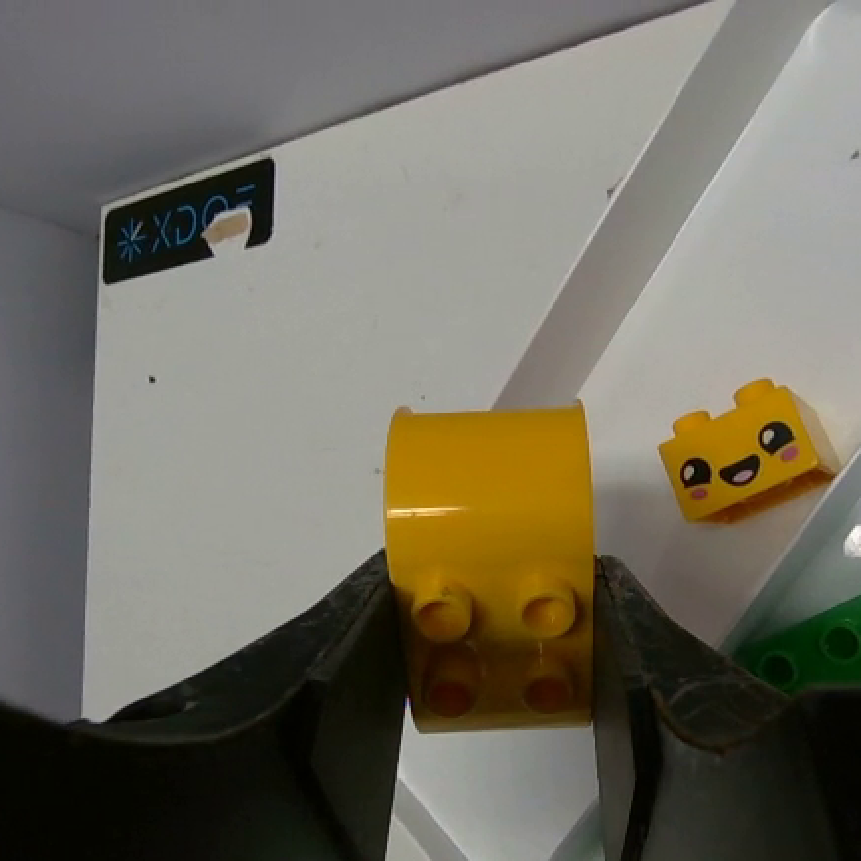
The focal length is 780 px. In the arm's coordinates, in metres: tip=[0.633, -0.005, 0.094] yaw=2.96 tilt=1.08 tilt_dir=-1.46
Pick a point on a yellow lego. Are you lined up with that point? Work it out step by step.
Yellow lego: at (487, 491)
Spot straight below the gripper: (502, 571)
Offset right in the picture ≈ 0.010 m
Offset up in the picture ≈ 0.012 m
Picture right, in the arm's axes = (cos(yaw), sin(yaw)) = (cos(2.96), sin(2.96)) = (-0.984, 0.181)
Picture up, in the arm's axes = (-sin(yaw), cos(yaw)) = (-0.181, -0.984)
Move = offset right × picture right + offset up × picture up = 0.010 × (-0.984, 0.181) + 0.012 × (-0.181, -0.984) = (-0.012, -0.010) m
New position = tip + move = (0.633, -0.005) + (-0.012, -0.010) = (0.621, -0.015) m
Distance to move = √((-0.012)² + (-0.010)²) = 0.016 m
Lined up (within 0.02 m)? 0.016 < 0.02, so yes
